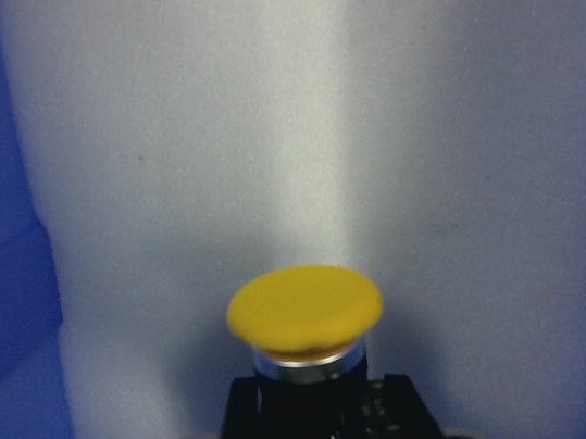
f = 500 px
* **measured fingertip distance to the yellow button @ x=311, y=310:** 1.9 in
